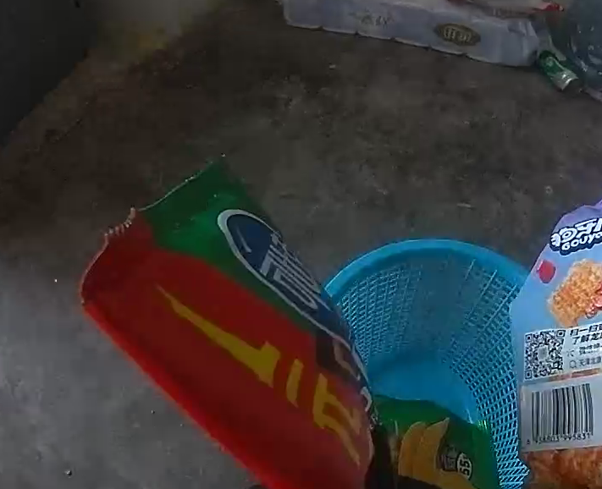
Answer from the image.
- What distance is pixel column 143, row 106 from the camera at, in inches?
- 34.7 inches.
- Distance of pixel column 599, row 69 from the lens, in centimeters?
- 90.3 centimeters.
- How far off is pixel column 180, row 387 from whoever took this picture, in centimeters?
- 6.9 centimeters.
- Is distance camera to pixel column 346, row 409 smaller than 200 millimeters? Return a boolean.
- True
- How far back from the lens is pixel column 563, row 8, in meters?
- 0.976 meters.
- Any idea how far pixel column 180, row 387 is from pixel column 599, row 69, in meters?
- 1.109 meters.
